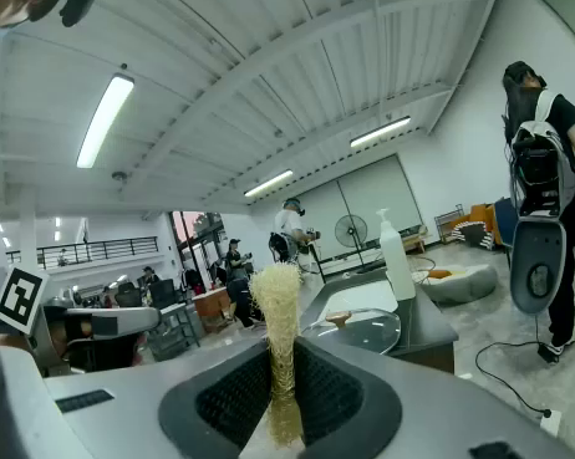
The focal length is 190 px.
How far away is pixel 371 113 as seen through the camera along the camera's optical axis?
296.2cm

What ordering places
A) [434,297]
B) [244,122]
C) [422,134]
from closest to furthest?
1. [434,297]
2. [244,122]
3. [422,134]

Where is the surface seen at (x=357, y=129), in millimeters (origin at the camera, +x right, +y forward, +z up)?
(1475, 3642, 2118)

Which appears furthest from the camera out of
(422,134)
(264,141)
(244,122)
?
(422,134)

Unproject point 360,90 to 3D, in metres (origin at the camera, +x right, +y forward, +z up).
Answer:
(1.116, 2.475, 2.168)

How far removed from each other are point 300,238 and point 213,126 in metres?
1.98

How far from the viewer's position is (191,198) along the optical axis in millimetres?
4179

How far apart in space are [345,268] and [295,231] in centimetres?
350.3

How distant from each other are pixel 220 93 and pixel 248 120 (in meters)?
0.81

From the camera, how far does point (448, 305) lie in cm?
151.7

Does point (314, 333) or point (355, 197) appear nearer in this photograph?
point (314, 333)

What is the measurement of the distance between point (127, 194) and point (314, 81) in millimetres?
3571

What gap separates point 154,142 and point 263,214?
149.94 inches

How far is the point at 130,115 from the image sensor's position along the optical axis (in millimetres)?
1584

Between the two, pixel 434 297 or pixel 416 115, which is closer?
pixel 434 297

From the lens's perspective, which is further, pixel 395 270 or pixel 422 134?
pixel 422 134

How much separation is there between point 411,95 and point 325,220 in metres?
3.62

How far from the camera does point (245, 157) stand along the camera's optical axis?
11.388ft

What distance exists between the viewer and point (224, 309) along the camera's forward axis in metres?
3.80

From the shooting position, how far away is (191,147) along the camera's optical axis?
2613mm

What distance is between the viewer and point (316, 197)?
17.572 ft

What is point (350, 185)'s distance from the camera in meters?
5.01

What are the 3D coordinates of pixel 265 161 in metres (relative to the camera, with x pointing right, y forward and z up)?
(-0.455, 3.873, 1.451)
